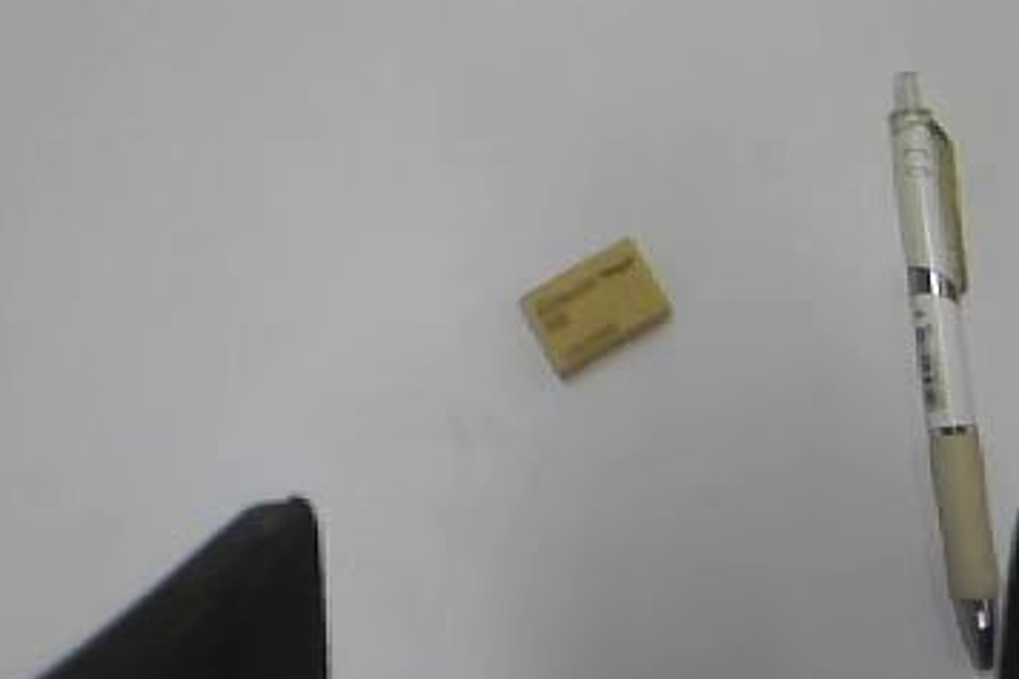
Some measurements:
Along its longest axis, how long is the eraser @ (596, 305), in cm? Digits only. 3
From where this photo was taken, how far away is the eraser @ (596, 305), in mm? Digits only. 337
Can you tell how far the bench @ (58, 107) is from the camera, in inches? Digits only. 14
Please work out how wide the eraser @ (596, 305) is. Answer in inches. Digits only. 1
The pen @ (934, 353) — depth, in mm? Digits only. 339
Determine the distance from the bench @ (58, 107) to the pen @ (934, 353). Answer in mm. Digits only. 227
